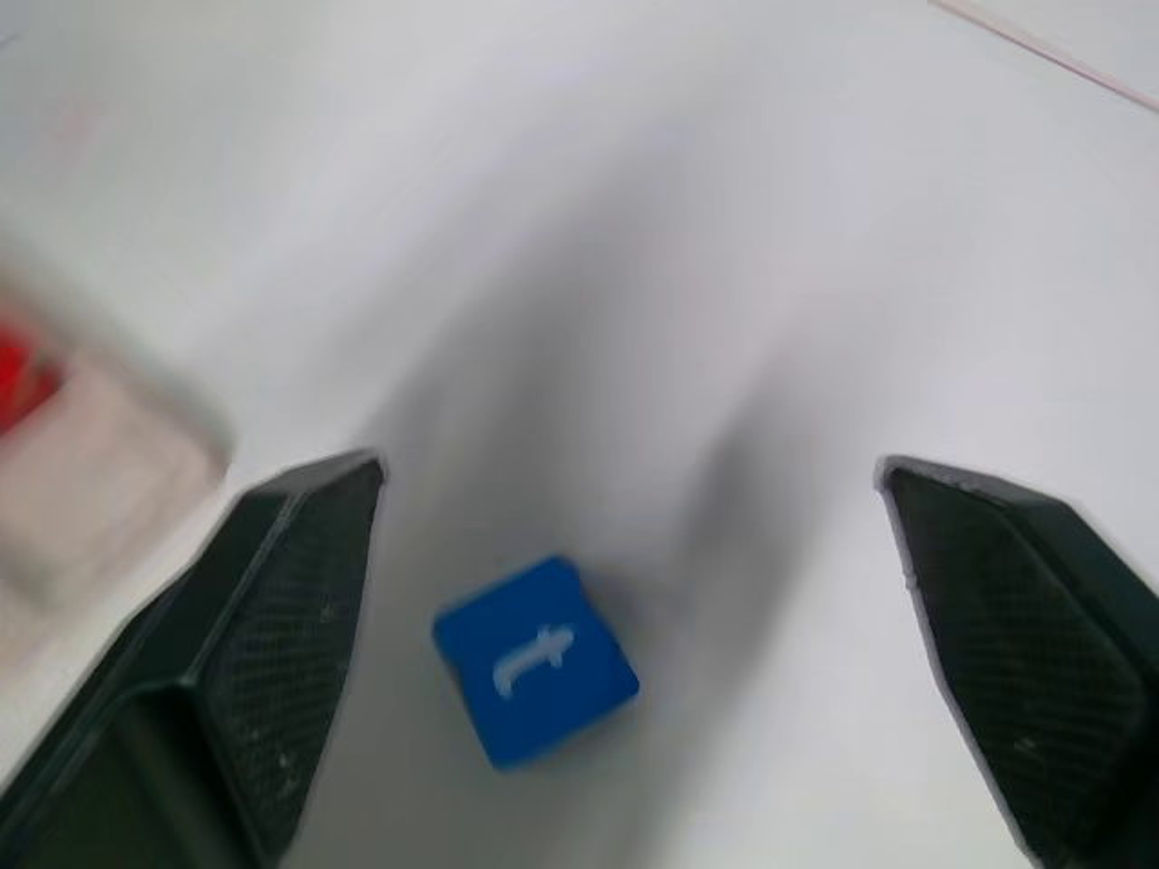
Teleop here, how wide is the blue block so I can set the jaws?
About 2.8 cm
